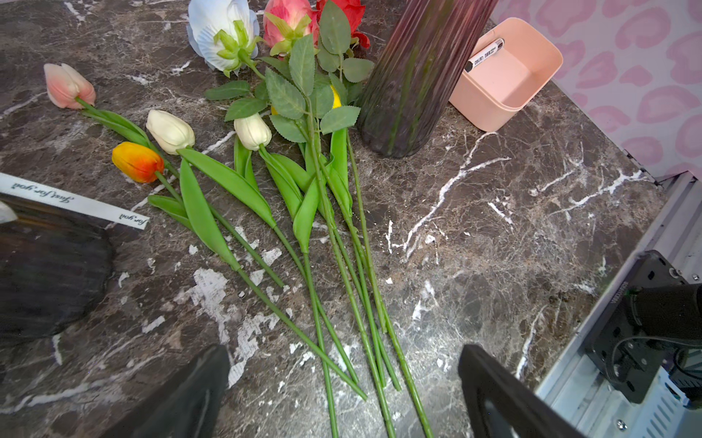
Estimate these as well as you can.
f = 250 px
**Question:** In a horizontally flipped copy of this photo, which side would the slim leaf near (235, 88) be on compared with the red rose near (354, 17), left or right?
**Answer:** right

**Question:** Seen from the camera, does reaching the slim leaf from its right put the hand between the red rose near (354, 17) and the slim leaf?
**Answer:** yes

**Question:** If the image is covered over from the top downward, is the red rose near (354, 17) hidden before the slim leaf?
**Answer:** yes

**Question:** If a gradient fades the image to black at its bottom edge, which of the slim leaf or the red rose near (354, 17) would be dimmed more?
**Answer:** the slim leaf

